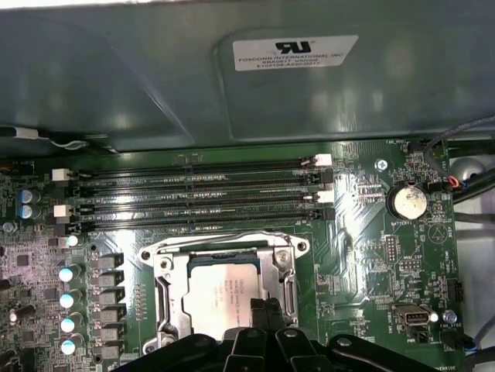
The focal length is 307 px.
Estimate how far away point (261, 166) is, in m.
0.185
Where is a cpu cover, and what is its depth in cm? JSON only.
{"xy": [274, 271], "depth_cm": 17.8}
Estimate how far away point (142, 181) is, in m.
0.185
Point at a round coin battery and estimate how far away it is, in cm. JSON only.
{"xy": [408, 201], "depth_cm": 18.2}
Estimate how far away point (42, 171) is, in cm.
18.6
